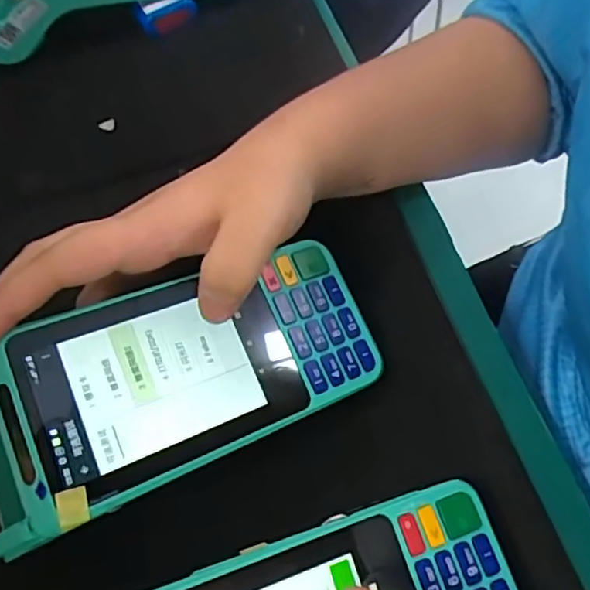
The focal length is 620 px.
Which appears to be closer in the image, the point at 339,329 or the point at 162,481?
the point at 162,481

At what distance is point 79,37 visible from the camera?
38.5 centimetres

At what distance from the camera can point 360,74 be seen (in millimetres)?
311

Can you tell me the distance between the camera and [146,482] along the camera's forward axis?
0.755ft

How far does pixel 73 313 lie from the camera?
244mm

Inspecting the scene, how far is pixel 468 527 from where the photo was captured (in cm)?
23.4

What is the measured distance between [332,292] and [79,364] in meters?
0.108

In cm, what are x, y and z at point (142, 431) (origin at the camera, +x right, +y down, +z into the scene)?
(-5.7, 5.1, 23.6)

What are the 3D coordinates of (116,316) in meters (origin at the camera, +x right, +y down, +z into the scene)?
(-0.070, 0.008, 0.248)

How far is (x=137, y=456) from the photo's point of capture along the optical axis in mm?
233

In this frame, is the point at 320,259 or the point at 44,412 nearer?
the point at 44,412

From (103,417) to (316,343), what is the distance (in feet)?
0.293

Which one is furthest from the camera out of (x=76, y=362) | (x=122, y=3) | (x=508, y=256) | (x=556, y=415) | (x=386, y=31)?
(x=386, y=31)

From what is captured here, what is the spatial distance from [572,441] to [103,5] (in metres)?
0.366

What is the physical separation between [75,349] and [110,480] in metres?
0.050

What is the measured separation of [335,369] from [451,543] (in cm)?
7.9

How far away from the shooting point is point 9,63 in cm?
38.4

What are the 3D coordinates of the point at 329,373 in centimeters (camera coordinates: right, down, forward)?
(1.5, 3.3, 26.2)

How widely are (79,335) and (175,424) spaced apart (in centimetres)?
5.0

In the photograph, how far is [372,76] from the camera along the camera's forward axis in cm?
30.8

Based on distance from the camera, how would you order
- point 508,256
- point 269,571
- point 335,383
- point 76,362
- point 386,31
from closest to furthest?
1. point 269,571
2. point 76,362
3. point 335,383
4. point 508,256
5. point 386,31

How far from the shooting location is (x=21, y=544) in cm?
23.4

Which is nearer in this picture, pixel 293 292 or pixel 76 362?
pixel 76 362
